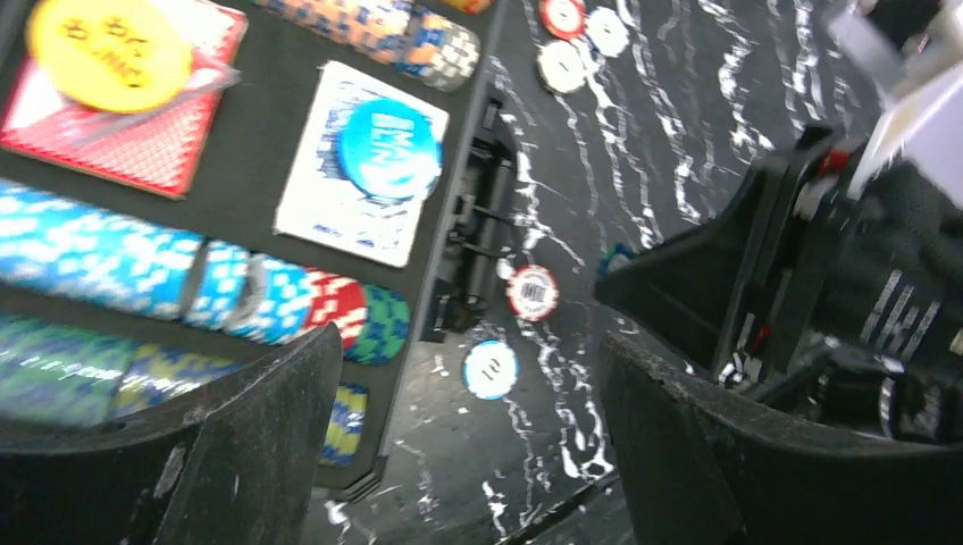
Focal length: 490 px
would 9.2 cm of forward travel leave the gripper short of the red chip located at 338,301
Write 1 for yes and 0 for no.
0
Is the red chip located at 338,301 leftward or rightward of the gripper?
left
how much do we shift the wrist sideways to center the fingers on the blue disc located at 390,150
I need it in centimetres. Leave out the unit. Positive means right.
-3.8
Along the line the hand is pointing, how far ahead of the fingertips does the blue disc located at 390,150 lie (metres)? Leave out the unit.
0.117
